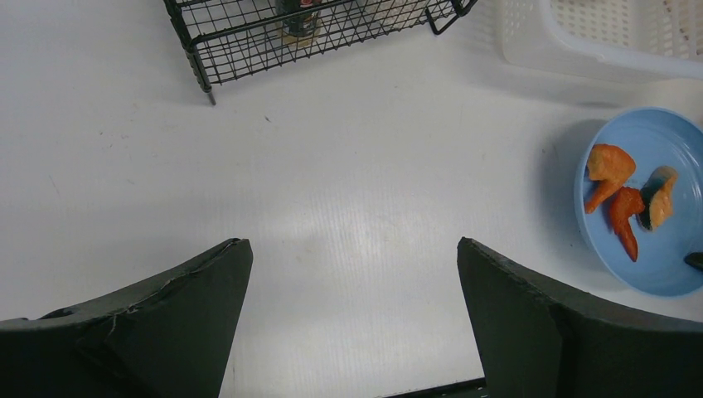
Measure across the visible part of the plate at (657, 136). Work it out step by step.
Real size ~ 20.1 cm
Opposite edges: (638, 109), (638, 290)
Apparent size = 290 - 109 = 181 px
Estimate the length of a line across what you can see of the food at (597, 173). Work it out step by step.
Real size ~ 4.2 cm
Opposite edges: (587, 163), (615, 191)
Apparent size = sqrt((615 - 587)**2 + (191 - 163)**2) = 40 px
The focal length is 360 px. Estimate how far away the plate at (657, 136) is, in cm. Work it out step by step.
Depth = focal length * real size / apparent size = 360 * 20.1 / 181 = 40.0 cm
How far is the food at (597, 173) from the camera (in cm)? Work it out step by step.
Depth = focal length * real size / apparent size = 360 * 4.2 / 40 = 37.8 cm
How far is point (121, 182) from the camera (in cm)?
31.1
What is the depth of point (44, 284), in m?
0.292
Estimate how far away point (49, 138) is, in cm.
30.2
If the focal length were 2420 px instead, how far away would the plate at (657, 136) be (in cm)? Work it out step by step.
Depth = focal length * real size / apparent size = 2420 * 20.1 / 181 = 268.7 cm
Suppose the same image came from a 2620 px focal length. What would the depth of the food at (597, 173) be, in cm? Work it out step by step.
Depth = focal length * real size / apparent size = 2620 * 4.2 / 40 = 275.1 cm
